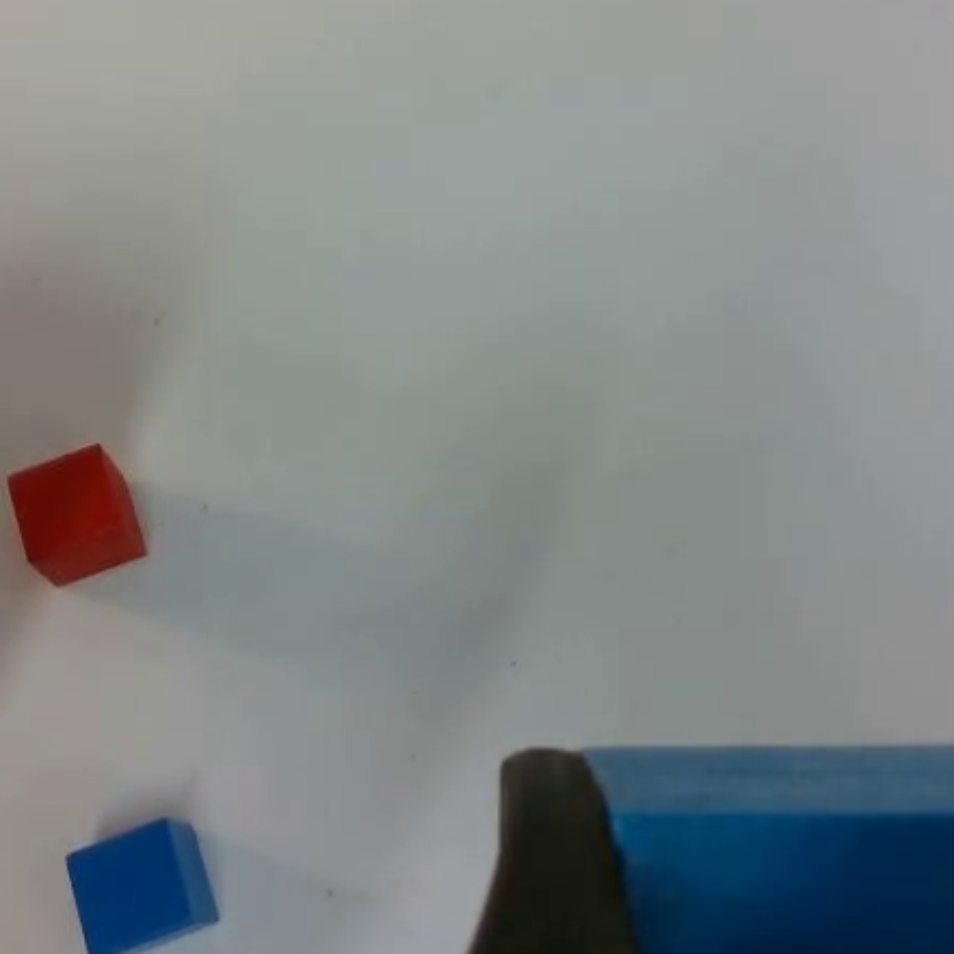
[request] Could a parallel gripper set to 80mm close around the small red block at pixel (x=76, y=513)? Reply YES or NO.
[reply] YES
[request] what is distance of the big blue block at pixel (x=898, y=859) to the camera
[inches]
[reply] 3.8in
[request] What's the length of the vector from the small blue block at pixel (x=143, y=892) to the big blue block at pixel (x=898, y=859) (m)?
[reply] 0.276m
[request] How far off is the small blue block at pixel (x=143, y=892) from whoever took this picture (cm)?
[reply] 34.2cm
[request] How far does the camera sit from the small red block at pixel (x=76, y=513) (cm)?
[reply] 38.2cm
